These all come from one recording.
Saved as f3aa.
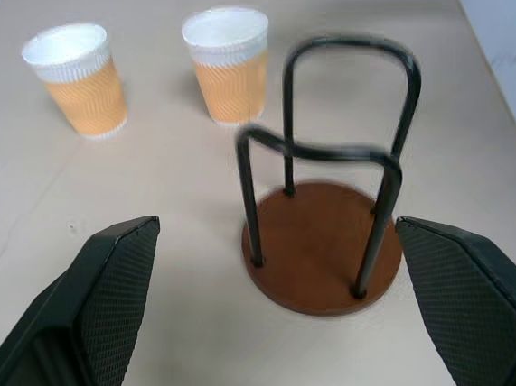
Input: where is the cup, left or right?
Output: Left
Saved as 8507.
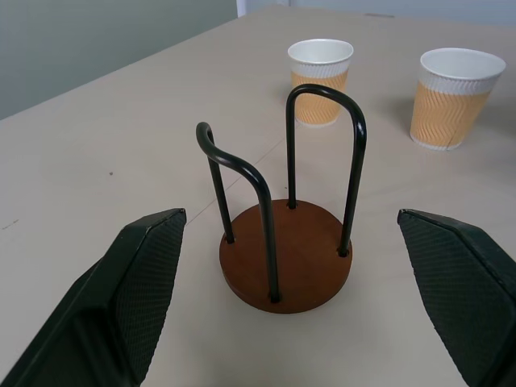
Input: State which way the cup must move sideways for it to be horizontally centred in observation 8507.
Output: Left
